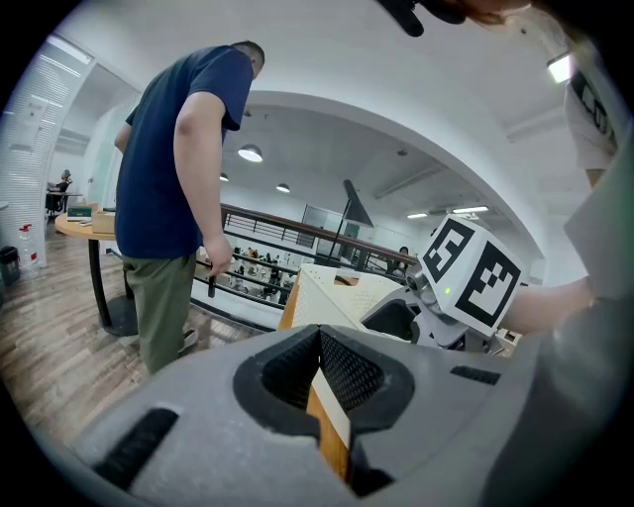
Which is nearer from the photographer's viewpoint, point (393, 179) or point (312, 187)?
point (393, 179)

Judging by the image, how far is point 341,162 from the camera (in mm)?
3930

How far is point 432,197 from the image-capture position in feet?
13.007

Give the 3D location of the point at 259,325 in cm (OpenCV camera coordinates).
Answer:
(-49.9, 64.5, 118.2)

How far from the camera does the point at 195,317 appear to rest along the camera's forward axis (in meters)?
1.025

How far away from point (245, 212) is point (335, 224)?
5.598 meters

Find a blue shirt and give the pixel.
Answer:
(152, 158)

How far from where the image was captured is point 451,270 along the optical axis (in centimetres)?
8.5

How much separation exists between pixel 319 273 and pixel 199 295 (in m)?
1.518

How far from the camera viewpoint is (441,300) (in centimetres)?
8.1

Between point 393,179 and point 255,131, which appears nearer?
point 255,131

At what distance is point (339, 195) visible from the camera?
555.4 cm

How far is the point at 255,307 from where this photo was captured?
1.366 m

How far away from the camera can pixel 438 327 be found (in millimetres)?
94

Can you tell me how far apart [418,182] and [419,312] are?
487.7cm

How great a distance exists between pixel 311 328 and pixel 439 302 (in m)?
0.092

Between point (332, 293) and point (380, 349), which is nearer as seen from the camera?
point (380, 349)

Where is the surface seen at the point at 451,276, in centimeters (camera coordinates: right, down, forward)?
(9.5, 1.8, 8.3)
